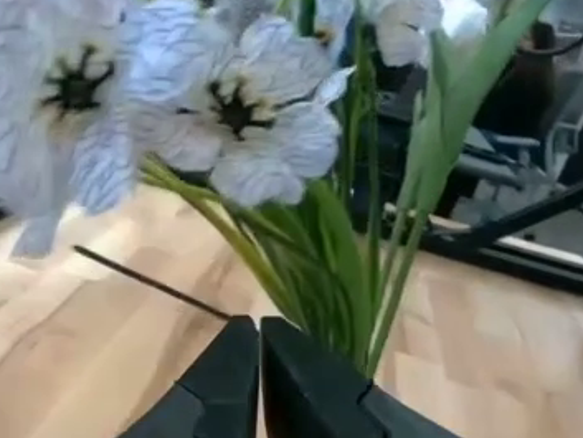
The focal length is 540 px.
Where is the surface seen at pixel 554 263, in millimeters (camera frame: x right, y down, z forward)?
(351, 62, 781)

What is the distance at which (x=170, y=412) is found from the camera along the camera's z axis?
64mm

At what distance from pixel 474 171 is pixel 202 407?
1.068 metres

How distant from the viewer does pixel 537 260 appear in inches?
30.28

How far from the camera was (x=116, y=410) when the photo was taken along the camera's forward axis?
0.323 metres

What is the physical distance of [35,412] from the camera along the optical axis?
301 mm

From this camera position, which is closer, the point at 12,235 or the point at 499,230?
the point at 12,235

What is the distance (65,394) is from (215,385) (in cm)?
29.8

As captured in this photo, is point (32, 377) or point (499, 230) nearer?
point (32, 377)

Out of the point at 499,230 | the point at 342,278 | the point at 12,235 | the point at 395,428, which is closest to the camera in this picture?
the point at 395,428

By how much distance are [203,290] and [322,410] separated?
43.8 centimetres

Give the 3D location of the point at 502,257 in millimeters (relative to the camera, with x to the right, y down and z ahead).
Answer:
(273, 51, 748)

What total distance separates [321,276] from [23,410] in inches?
8.96

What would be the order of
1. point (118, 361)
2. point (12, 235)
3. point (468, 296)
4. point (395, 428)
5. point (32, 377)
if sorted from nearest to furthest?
1. point (395, 428)
2. point (32, 377)
3. point (118, 361)
4. point (12, 235)
5. point (468, 296)

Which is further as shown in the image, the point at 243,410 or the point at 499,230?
the point at 499,230

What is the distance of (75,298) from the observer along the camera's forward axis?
423 mm

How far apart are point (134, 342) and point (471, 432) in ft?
0.850

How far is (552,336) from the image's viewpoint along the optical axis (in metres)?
0.606

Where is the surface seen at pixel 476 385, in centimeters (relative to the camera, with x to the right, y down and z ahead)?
(15.4, 14.2, 47.4)

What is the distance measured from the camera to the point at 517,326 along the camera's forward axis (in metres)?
0.609

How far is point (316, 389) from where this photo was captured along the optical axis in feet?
0.241

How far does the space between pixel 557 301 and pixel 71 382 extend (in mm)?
601

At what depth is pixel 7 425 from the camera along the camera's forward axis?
0.285m
